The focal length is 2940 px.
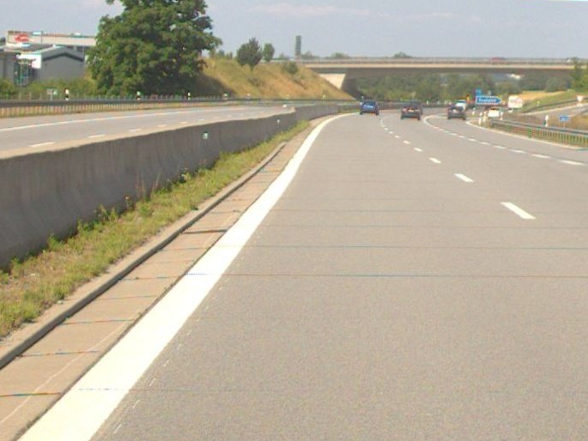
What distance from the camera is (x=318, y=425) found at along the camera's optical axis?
13802 mm

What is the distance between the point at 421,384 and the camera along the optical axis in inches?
612

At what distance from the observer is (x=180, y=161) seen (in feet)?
145

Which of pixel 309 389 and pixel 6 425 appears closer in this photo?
pixel 6 425

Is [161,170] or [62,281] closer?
[62,281]

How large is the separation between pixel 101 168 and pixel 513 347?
1447 centimetres

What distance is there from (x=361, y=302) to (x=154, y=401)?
7.11 metres

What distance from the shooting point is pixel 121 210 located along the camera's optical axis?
32.5 metres

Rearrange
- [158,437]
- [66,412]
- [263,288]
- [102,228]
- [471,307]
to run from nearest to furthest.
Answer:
[158,437]
[66,412]
[471,307]
[263,288]
[102,228]

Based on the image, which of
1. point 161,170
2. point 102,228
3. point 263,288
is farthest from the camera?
point 161,170

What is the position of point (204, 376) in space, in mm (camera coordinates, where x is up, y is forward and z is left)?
(-841, 16049, 484)

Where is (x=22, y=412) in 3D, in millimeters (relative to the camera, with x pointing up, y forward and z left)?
(-933, 14495, 1325)

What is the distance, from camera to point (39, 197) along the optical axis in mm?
26296

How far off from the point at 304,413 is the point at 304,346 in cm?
392

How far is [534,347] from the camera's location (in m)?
18.0

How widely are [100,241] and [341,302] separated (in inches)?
266

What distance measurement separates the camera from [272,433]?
13.4m

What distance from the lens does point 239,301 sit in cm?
2177

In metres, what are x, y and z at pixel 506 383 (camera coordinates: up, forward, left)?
(-0.86, 15.61, -1.13)

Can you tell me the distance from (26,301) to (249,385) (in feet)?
17.5

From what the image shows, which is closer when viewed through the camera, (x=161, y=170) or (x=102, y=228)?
(x=102, y=228)

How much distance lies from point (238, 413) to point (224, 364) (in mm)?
2588

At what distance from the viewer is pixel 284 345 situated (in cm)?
1829
